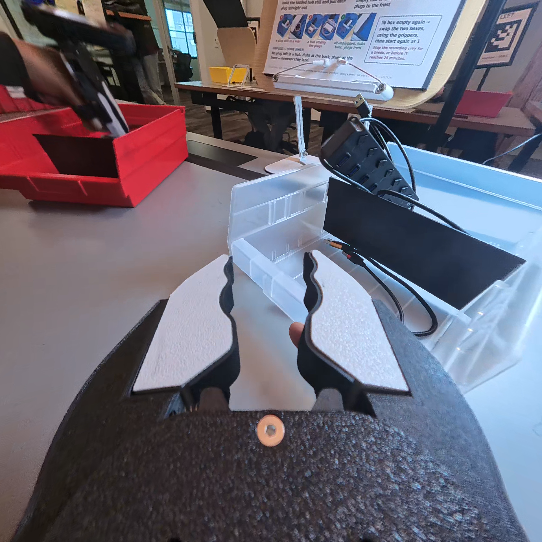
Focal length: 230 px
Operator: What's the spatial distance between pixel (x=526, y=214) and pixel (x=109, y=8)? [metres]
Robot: 3.74 m
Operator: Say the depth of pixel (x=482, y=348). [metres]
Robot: 0.12 m
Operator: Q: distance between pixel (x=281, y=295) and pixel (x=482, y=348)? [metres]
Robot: 0.13 m
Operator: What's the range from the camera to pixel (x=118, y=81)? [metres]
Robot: 3.10 m
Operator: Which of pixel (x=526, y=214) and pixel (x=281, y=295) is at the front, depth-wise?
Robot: Pixel (x=281, y=295)
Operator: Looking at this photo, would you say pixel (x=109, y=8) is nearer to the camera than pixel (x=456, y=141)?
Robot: No
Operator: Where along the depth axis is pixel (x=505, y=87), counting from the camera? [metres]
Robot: 1.76 m
